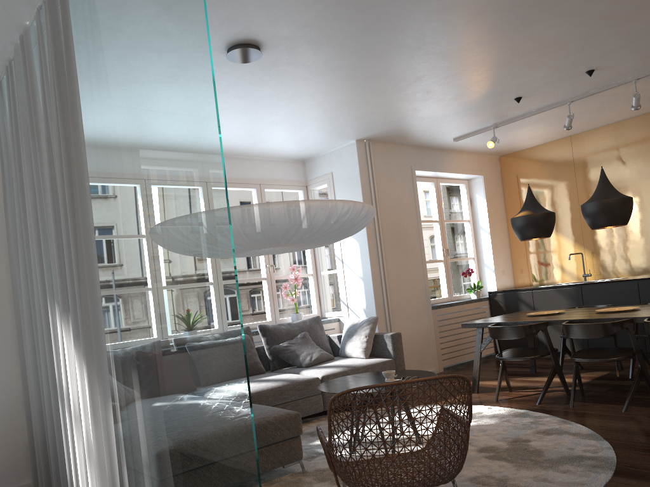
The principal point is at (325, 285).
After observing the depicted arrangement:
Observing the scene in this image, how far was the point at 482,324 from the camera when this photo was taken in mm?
5293

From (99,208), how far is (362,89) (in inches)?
108

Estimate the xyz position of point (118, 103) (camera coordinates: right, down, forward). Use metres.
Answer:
(-0.90, -0.80, 2.45)

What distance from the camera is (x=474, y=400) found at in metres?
5.11

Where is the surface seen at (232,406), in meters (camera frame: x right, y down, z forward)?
(-0.32, 0.41, 1.91)

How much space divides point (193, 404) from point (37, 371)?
6.26 feet

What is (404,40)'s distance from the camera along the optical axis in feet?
12.6

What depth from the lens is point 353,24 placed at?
3.53 m

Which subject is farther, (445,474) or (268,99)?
(268,99)

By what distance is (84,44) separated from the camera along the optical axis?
2708mm

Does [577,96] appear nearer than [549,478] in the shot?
No

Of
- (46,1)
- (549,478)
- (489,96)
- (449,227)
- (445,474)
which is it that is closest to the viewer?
(445,474)

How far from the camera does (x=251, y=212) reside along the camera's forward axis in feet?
9.81

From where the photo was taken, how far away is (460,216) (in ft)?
176

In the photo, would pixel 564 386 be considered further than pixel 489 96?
No

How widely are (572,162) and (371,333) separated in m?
3.82

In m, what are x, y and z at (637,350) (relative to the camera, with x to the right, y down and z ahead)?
(2.37, 0.49, 4.26)

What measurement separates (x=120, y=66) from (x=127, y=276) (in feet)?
2.98

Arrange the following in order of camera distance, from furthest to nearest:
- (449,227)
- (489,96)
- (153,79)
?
1. (449,227)
2. (489,96)
3. (153,79)

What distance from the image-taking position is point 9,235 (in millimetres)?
3788

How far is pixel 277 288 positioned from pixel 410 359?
4872 centimetres

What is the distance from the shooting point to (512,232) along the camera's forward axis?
803 cm

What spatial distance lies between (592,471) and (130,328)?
2509 mm
